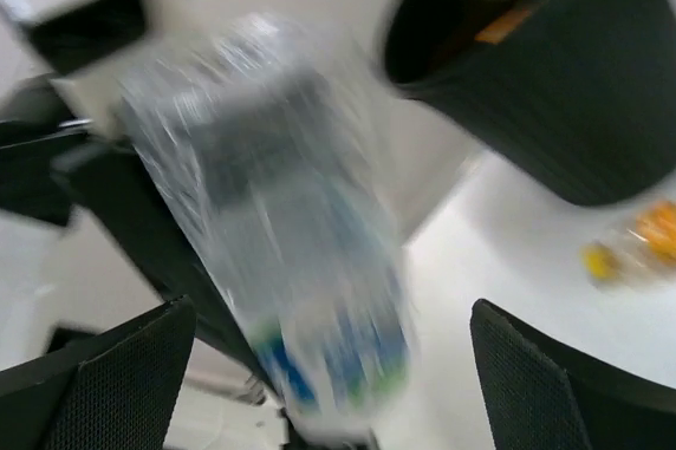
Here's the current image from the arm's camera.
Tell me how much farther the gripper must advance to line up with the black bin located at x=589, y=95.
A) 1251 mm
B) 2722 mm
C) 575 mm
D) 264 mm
D) 264 mm
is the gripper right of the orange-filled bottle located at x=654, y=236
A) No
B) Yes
A) No
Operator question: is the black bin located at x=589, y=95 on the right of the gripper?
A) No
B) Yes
B) Yes
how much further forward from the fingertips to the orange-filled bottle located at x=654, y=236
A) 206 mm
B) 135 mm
A) 206 mm
